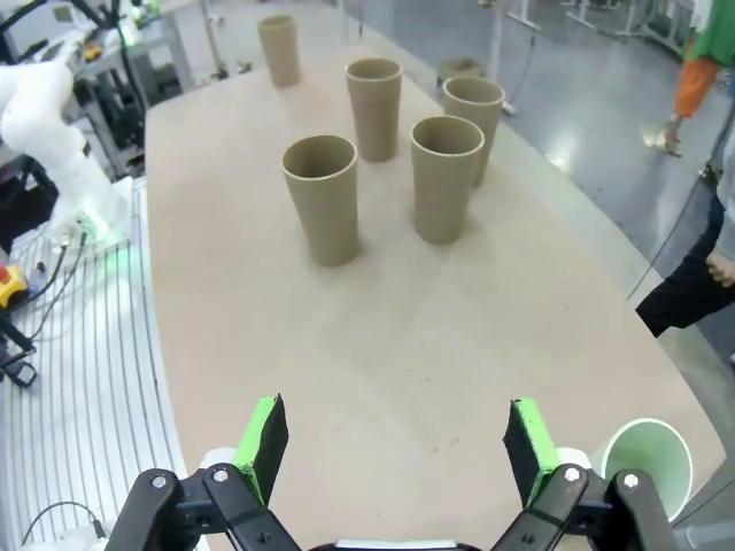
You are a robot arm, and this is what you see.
Which direction, left or right, would the brown cup at (448, 144) need to go to end up on the other side of the tan cup at (319, 163) as seen by the camera?

Left.

If this photo were turned upside down, which would then appear higher in it: the tan cup at (319, 163) or the ribbed metal platform?

The ribbed metal platform.

Suppose a detector swapped the horizontal pixel positions of the brown cup at (448, 144) and the ribbed metal platform, with x growing rightward. Would the x-value it gives the ribbed metal platform be too small or too large?

Too large.

Suppose the image is mirrored so that its top and bottom trade places. Is the ribbed metal platform then on the right or left side?

Left.

